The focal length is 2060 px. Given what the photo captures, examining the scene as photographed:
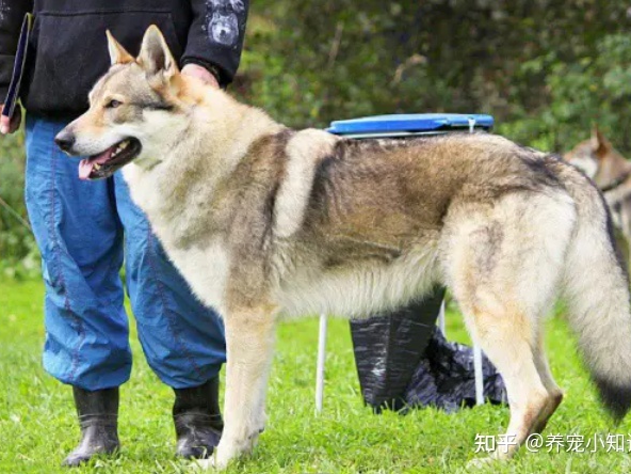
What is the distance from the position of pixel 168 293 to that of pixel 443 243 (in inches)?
46.0

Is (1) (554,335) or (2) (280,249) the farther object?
(1) (554,335)

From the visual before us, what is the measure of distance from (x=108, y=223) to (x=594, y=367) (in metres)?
2.05

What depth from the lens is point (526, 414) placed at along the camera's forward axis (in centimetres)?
732

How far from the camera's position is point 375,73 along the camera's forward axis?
68.1 ft

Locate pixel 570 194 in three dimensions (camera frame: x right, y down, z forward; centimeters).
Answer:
(92, -15, 741)

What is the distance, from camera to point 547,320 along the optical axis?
7.66 m

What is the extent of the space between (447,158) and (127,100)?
1172 mm

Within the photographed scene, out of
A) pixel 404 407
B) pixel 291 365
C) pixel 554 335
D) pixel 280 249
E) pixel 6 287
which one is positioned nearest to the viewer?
pixel 280 249

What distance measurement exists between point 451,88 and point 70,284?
551 inches

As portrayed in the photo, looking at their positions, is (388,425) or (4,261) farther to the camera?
(4,261)

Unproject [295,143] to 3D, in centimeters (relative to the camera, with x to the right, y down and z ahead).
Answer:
(-7, -35, 780)

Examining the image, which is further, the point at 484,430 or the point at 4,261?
the point at 4,261

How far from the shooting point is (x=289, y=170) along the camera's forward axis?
765 cm

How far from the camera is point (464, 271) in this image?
7320mm

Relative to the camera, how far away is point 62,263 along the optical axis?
7953 mm

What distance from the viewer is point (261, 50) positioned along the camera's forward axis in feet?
69.0

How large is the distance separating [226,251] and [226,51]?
855 millimetres

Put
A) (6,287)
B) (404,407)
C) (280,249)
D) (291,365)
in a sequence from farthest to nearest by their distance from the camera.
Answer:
(6,287) → (291,365) → (404,407) → (280,249)

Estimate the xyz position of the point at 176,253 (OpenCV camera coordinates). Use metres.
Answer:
(-0.51, 0.06, 7.62)

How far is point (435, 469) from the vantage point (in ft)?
24.0

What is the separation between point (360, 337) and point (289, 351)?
3.94 meters

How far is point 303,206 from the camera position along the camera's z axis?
7.57 m
